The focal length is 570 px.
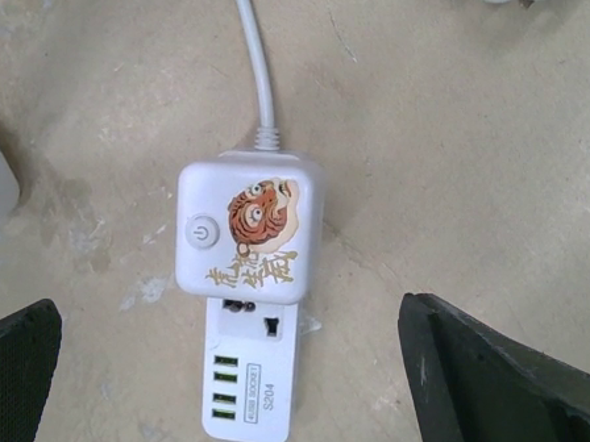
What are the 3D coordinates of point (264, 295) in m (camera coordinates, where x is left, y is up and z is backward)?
(0.013, -0.030, -0.231)

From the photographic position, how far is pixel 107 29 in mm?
311

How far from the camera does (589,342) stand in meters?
0.310

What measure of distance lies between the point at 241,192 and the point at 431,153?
0.407 feet

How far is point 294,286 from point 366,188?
0.329 feet

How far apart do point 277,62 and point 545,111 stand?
14.1 cm

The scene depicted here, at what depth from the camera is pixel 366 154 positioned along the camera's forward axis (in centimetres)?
30.6

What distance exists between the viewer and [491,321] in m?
0.314

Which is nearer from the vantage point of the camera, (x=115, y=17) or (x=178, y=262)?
(x=178, y=262)

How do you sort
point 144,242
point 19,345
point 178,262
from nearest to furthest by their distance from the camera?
point 19,345 < point 178,262 < point 144,242

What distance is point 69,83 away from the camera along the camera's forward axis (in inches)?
12.54

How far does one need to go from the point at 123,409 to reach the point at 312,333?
131 mm

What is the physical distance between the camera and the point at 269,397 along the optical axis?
0.304 meters

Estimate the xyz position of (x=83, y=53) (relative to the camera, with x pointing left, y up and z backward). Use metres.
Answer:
(0.121, 0.096, -0.315)

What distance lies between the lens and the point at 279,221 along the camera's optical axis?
0.736ft

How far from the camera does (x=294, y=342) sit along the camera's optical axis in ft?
0.975

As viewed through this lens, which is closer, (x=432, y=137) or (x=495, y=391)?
(x=495, y=391)

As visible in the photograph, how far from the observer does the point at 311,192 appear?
0.223m

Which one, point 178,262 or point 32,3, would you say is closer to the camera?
point 178,262

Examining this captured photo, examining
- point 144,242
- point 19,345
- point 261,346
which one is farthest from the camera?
point 144,242

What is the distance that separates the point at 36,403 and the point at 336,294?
0.695 feet

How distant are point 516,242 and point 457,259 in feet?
0.104

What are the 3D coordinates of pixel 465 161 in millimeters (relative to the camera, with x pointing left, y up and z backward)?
(-89, 32, -301)
